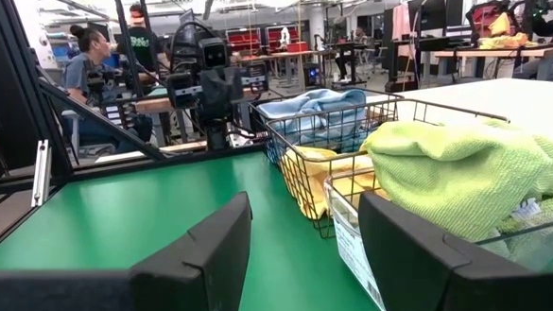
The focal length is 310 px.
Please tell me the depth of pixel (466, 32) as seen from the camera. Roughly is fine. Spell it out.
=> Three hundred fifty-four centimetres
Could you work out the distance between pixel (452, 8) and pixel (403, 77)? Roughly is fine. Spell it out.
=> Ninety-one centimetres
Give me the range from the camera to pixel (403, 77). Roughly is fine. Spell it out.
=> Three hundred seventy-one centimetres
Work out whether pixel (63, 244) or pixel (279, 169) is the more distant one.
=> Pixel (279, 169)
